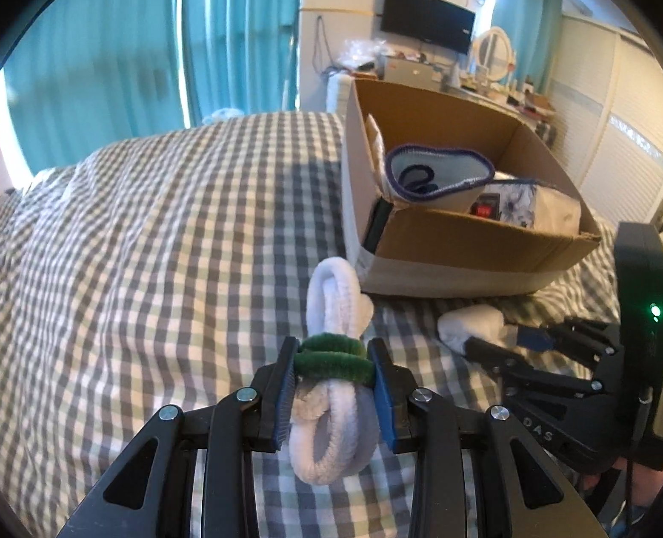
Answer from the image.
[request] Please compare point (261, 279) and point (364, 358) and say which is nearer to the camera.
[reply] Point (364, 358)
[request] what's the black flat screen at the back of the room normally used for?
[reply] watching shows or videos
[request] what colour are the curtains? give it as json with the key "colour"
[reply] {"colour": "turquoise"}
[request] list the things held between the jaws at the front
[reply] rolled white cloth, fuzzy green band
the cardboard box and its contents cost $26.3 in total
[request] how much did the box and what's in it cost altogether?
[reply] it cost $26.3 in total.
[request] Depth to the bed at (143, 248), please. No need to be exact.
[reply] Roughly 8 inches
